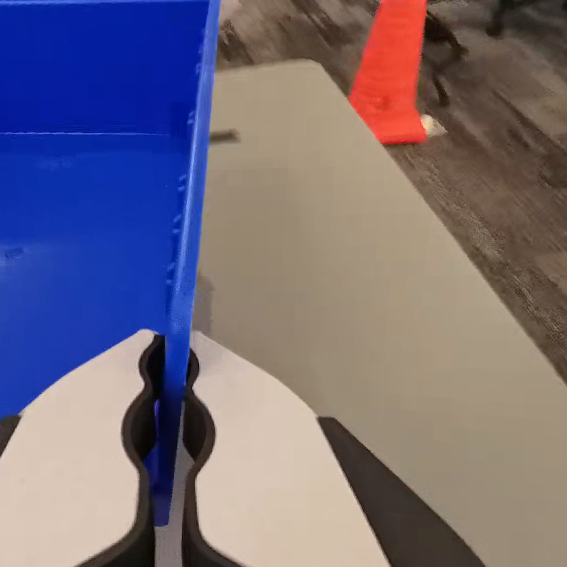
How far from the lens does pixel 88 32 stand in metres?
0.302

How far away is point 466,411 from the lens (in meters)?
0.309

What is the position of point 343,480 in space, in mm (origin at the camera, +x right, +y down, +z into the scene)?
(9, 34, 81)

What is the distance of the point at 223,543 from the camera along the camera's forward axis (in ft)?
0.211

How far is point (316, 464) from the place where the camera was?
8.3cm

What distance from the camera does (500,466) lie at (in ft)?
0.926

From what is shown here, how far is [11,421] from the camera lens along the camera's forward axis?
7.9 cm

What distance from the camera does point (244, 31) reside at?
2829 millimetres

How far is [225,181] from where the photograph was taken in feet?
1.591

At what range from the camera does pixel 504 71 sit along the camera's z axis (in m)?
2.458

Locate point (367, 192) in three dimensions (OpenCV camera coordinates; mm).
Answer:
(65, -73, 480)

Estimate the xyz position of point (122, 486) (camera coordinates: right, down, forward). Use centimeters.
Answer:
(-2.6, 3.3, 7.0)
